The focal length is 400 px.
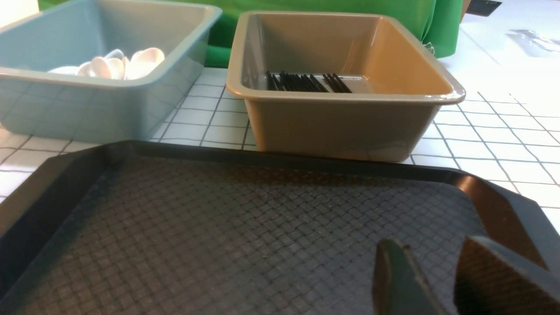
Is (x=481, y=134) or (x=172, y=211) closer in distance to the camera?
(x=172, y=211)

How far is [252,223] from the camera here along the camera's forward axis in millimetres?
344

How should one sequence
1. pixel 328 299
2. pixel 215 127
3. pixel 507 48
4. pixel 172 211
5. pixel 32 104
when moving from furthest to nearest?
pixel 507 48 → pixel 215 127 → pixel 32 104 → pixel 172 211 → pixel 328 299

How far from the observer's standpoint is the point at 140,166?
406mm

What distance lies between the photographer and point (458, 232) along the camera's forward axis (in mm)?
345

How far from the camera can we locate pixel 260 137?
40.7 cm

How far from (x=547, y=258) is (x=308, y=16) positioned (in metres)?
0.453

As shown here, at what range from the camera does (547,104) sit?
0.591 metres

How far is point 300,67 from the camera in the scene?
25.29 inches

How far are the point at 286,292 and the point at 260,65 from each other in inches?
16.49

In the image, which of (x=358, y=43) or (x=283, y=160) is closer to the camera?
(x=283, y=160)

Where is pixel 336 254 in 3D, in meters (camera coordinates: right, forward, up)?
(0.039, 0.318, -0.072)

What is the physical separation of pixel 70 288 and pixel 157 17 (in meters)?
0.467

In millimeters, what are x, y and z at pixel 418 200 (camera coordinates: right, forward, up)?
(124, 380, -34)

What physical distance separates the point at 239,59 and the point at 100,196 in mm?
198

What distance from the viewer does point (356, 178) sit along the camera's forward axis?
0.407 m

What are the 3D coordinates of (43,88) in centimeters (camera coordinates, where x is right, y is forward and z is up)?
(-23.4, 38.2, 7.4)

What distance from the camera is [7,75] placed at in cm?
36.7

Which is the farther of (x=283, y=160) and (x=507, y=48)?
(x=507, y=48)

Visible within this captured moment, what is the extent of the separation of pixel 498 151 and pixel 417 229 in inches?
7.87

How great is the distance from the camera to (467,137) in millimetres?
497

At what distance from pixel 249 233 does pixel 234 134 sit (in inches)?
6.77

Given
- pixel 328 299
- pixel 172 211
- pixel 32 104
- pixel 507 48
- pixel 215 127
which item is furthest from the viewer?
pixel 507 48
